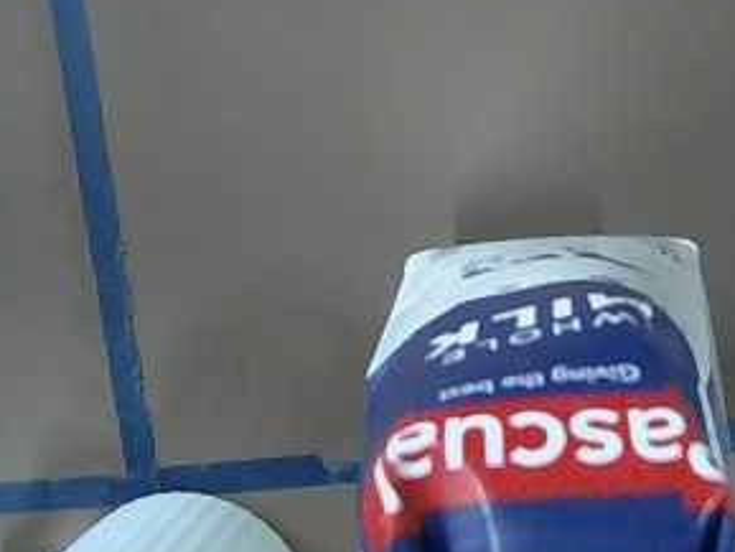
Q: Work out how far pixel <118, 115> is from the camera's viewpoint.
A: roughly 34.1 cm
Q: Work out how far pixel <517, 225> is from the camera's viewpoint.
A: roughly 32.4 cm
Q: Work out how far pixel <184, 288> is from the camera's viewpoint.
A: roughly 34.7 cm
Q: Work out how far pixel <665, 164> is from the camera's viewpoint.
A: roughly 31.3 cm
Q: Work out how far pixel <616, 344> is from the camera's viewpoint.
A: roughly 15.7 cm
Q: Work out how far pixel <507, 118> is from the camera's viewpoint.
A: roughly 31.9 cm
